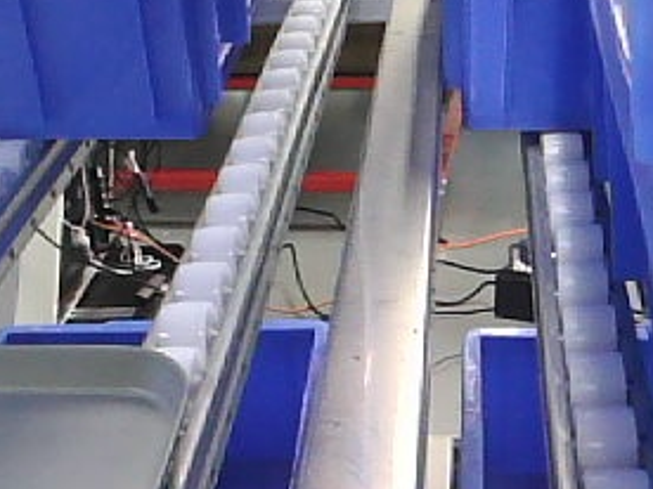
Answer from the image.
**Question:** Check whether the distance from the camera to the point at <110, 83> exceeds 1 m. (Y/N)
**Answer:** N

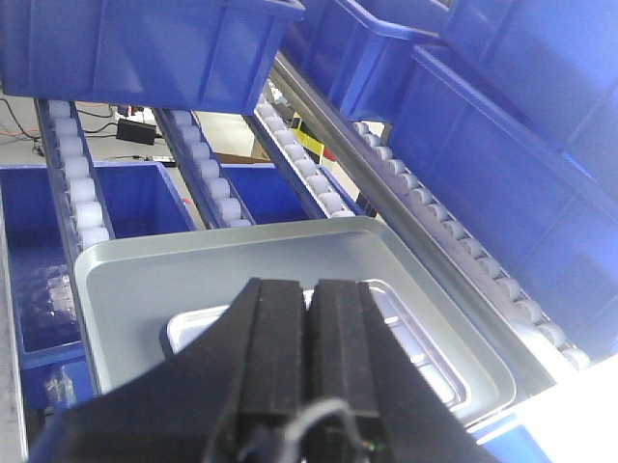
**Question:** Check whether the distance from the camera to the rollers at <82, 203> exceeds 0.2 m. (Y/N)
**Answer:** Y

